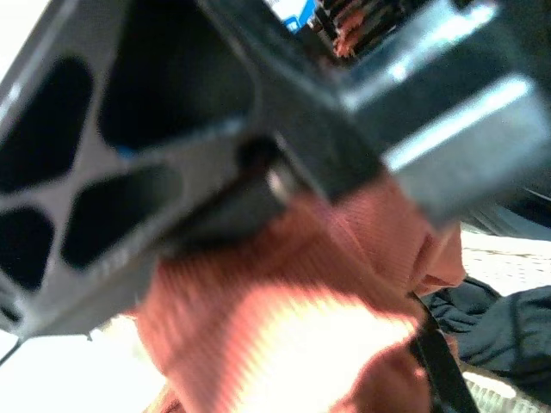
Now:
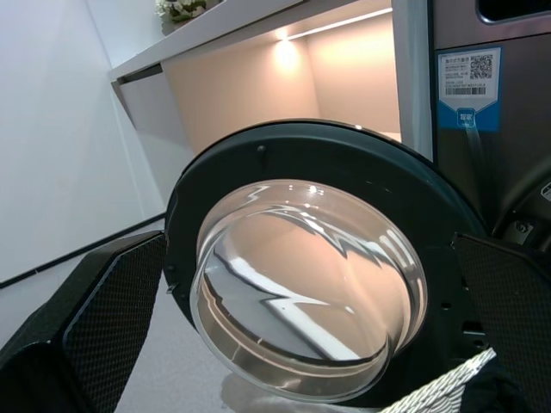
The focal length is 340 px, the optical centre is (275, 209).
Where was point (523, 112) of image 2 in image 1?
out of view
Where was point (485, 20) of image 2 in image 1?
out of view
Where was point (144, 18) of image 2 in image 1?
out of view
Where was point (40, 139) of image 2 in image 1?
out of view
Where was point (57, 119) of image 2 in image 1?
out of view
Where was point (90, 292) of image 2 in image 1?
on the gripper
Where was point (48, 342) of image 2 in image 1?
on the gripper
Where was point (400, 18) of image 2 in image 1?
out of view
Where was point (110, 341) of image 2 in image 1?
on the gripper
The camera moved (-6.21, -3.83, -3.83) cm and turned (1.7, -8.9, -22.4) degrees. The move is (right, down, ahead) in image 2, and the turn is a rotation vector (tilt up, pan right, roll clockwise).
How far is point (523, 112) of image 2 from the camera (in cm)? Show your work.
Match in image 1: out of view, so can't triangulate
Depth by eye ≈ 28.4 cm
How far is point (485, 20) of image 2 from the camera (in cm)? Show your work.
Match in image 1: out of view, so can't triangulate
Depth by eye ≈ 27.9 cm
